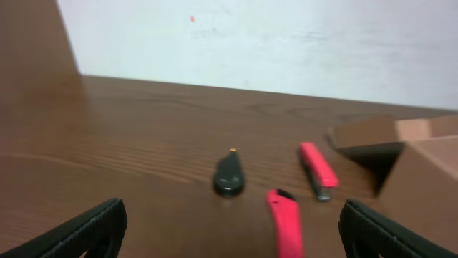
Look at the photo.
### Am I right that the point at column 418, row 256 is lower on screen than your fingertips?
Yes.

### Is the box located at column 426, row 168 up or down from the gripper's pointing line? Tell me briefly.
Go down.

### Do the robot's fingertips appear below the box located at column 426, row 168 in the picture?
Yes.

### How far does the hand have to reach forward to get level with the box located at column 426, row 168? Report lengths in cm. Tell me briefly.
12.3 cm from the fingertips.

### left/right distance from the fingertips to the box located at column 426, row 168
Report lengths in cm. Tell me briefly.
20.0 cm to the right, roughly.

